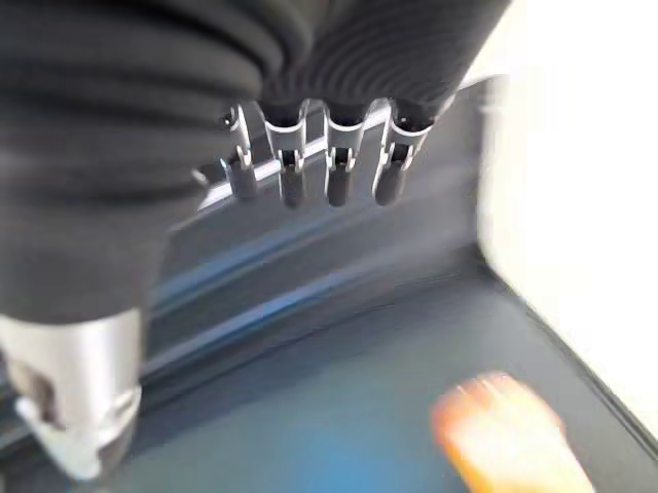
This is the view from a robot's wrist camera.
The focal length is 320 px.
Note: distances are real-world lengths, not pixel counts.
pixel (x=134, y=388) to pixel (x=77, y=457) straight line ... 1.4 in
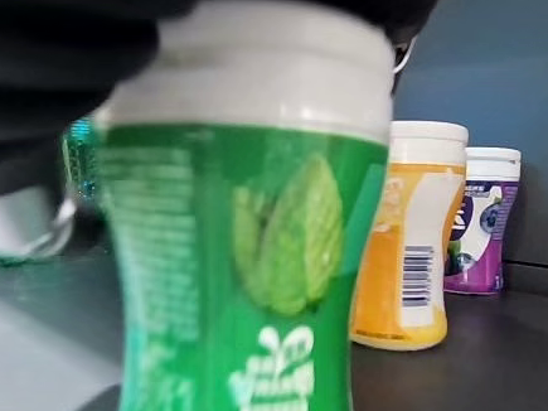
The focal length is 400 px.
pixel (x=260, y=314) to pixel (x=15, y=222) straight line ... 2.4 in
